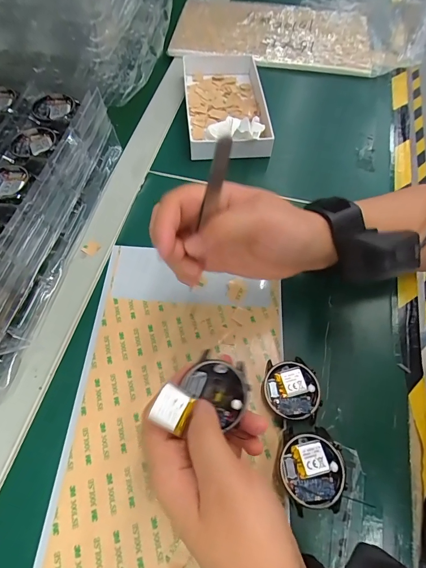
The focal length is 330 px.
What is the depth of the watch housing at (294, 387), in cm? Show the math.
Opposite edges: (291, 361), (291, 421)
True size ≈ 4.9 cm
Apparent size = 421 - 361 = 60 px
Depth = focal length × true size / apparent size = 330 × 4.9 / 60 = 27.0 cm
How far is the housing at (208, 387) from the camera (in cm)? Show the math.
Opposite edges: (152, 403), (247, 402)
True size ≈ 6.0 cm
Apparent size = √((247 - 152)² + (403 - 402)²) = 95 px
Depth = focal length × true size / apparent size = 330 × 6.0 / 95 = 20.8 cm
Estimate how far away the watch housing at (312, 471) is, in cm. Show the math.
Opposite edges: (312, 433), (312, 509)
True size ≈ 5.5 cm
Apparent size = 509 - 433 = 76 px
Depth = focal length × true size / apparent size = 330 × 5.5 / 76 = 23.9 cm
